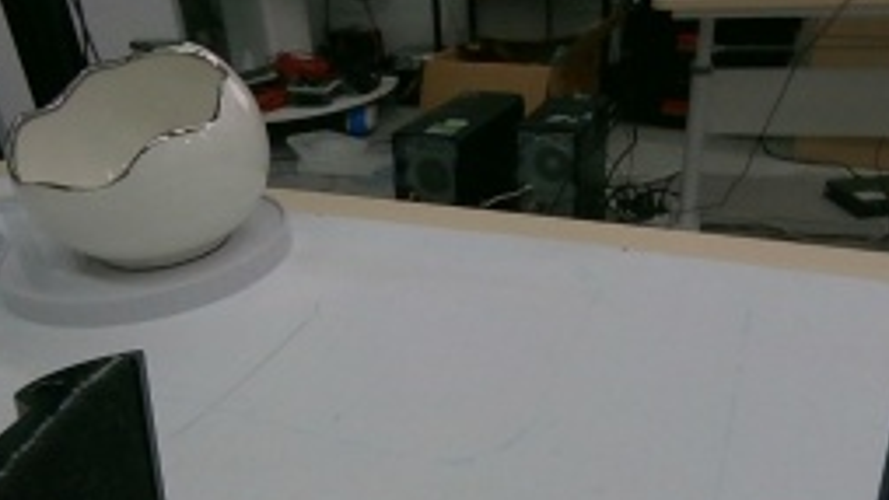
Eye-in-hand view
<question>Judging by the image, how wide do you think the bowl at [173, 176] is? Answer in cm.</question>
<answer>12.3</answer>
<question>Range to the bowl at [173, 176]? Answer in cm.</question>
<answer>36.9</answer>
